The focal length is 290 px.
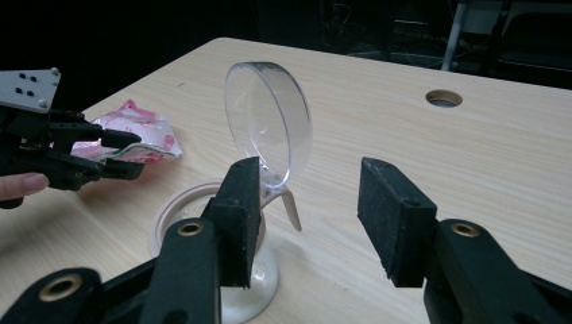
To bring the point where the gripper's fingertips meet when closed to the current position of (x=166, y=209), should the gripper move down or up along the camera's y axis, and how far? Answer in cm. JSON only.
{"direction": "down", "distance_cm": 2.8}

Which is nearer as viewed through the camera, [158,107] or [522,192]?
[522,192]

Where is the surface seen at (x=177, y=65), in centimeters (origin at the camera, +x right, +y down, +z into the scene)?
(-23.5, -20.9, 63.5)

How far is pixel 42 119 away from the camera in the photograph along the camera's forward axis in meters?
0.25

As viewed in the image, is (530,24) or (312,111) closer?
(312,111)

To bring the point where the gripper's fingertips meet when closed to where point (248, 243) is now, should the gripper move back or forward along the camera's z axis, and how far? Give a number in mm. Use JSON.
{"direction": "back", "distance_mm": 36}

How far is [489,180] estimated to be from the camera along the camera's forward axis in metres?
0.31

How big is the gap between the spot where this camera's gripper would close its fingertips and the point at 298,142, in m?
0.05

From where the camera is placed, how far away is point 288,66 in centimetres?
56.4

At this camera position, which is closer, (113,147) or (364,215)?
(364,215)

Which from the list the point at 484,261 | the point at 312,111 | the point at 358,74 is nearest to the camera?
the point at 484,261

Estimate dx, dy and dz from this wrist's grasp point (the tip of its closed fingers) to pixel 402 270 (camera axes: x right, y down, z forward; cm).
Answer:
(2.1, 2.1, -3.7)

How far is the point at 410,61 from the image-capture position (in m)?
1.80

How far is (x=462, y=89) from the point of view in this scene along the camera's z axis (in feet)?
1.44

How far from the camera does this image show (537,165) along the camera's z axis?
31.8cm

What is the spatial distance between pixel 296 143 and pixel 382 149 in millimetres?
238

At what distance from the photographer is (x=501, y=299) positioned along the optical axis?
0.157 feet

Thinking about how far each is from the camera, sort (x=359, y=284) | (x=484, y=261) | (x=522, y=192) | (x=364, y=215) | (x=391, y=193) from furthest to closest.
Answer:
(x=522, y=192) → (x=359, y=284) → (x=364, y=215) → (x=391, y=193) → (x=484, y=261)

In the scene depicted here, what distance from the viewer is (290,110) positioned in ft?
0.50

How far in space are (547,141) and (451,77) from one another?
0.565ft

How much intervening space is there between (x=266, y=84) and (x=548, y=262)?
0.28 m

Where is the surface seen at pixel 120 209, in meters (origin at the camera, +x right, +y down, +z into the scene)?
(-0.194, 0.057, 0.344)

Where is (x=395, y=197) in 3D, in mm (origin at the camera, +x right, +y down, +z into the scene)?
(28, 9, 74)

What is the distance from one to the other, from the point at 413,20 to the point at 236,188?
2277 millimetres

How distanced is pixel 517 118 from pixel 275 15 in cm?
146.4

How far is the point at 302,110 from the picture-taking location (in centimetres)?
15.9

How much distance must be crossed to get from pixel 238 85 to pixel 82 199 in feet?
0.98
